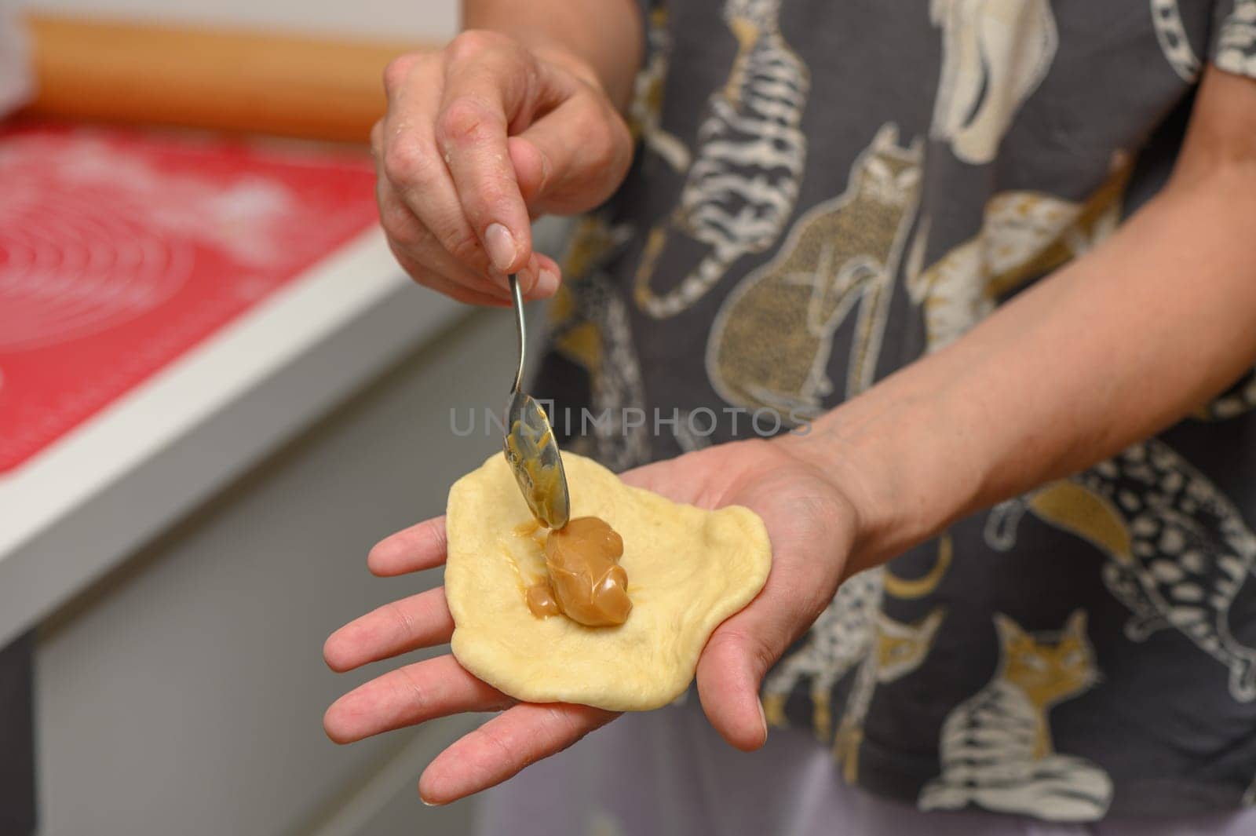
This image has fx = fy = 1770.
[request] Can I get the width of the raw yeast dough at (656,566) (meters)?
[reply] 0.093 m
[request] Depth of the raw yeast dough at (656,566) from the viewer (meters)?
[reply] 0.549 m
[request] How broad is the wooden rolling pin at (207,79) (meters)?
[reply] 0.046 m
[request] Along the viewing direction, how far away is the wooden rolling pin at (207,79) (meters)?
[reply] 0.861 m
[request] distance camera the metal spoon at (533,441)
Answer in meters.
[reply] 0.521 m
